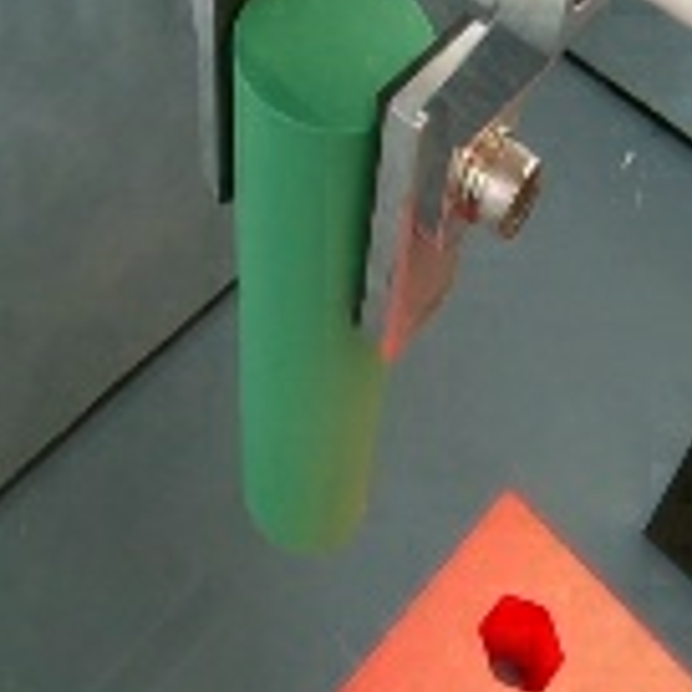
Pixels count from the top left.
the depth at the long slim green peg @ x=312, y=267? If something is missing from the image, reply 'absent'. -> The long slim green peg @ x=312, y=267 sits about 134 mm away.
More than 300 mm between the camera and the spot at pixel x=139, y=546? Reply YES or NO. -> YES
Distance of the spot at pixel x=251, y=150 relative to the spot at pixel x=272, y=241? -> Somewhere around 13 mm.
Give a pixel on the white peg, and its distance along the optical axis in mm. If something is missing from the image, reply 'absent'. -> absent
